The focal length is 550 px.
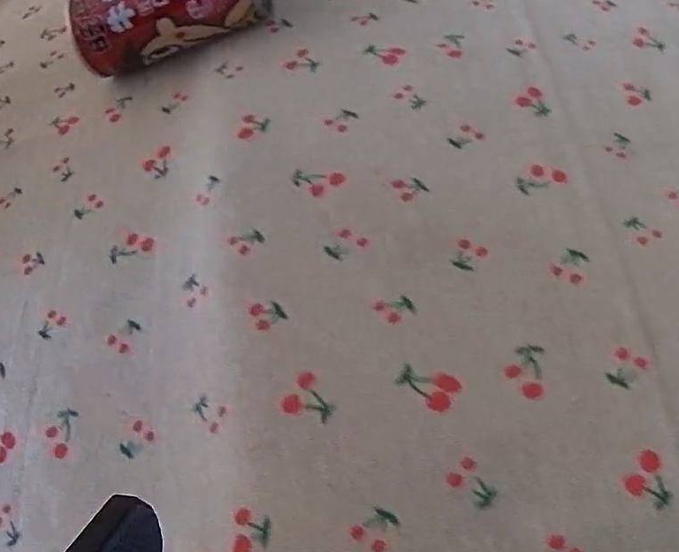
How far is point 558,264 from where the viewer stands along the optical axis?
0.187 metres

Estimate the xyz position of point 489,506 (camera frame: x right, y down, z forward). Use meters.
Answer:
(0.040, 0.064, 0.155)

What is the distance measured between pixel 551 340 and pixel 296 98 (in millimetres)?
143

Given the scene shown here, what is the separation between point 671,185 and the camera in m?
0.195

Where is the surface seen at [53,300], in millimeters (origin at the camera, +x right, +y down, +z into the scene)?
(-114, 9, 220)

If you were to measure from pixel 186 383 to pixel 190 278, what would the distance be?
0.129ft

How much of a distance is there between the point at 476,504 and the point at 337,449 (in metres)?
0.044

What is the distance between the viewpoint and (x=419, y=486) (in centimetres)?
16.2

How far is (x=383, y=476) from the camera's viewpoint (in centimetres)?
16.5

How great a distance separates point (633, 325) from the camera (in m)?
0.172

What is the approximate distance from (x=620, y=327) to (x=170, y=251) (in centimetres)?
15.9

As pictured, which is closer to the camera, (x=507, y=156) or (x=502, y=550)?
(x=502, y=550)

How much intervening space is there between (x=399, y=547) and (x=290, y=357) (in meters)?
0.067

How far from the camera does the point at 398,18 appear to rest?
26.2cm

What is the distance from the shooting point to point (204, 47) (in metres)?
0.275

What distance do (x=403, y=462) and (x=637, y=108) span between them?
0.166m

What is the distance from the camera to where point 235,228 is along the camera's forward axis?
0.217 metres

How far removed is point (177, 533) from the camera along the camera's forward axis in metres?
0.167

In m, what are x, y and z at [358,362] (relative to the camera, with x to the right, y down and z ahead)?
(0.006, 0.026, 0.184)

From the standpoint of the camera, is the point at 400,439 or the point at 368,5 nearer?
the point at 400,439
